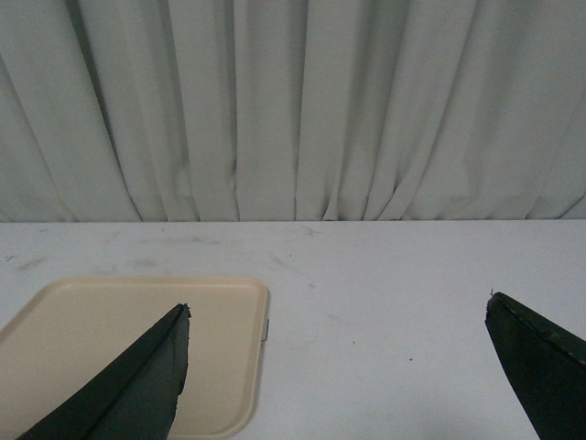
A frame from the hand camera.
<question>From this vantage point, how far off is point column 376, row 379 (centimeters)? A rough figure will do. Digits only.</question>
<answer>38</answer>
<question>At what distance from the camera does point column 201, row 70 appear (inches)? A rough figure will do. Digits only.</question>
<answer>18</answer>
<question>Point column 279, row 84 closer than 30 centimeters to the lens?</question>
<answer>no</answer>
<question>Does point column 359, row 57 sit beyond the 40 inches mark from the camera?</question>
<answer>no</answer>
